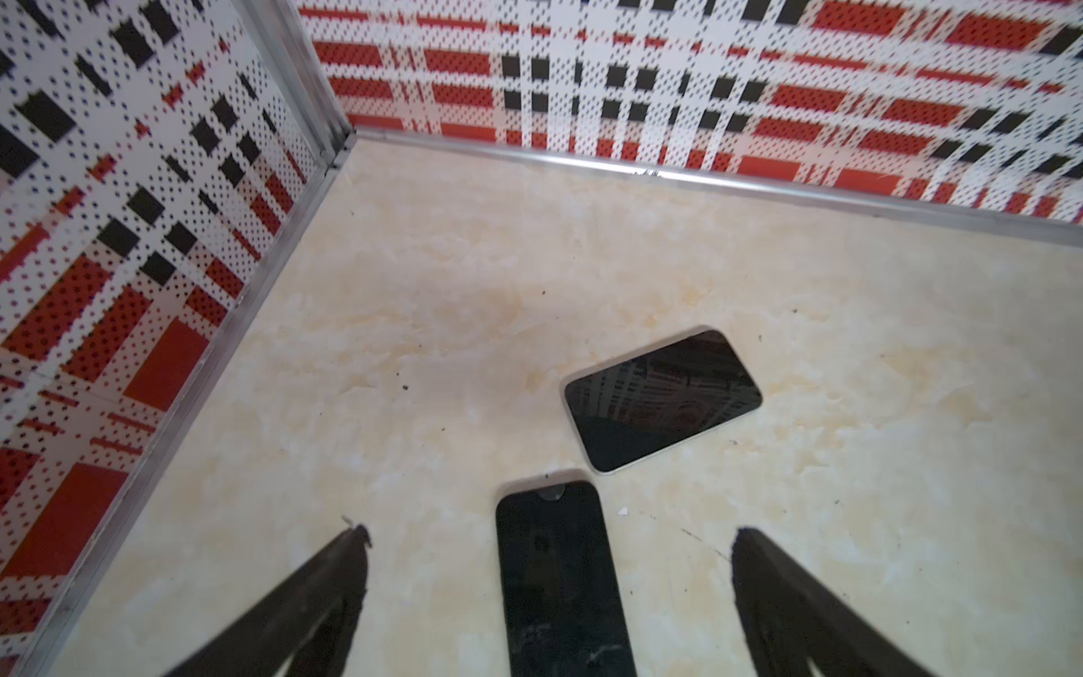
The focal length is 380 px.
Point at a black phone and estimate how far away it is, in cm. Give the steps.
Pixel: (557, 579)
Opposite edges: (502, 592), (616, 577)
Size in the image = sqrt((616 - 502)^2 + (592 - 577)^2) = 115 px
True size ≈ 7.3 cm
Depth = focal length * true size / size in the image = 380 * 7.3 / 115 = 24.1 cm
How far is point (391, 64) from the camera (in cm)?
40.2
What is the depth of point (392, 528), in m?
0.257
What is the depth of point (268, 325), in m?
0.322
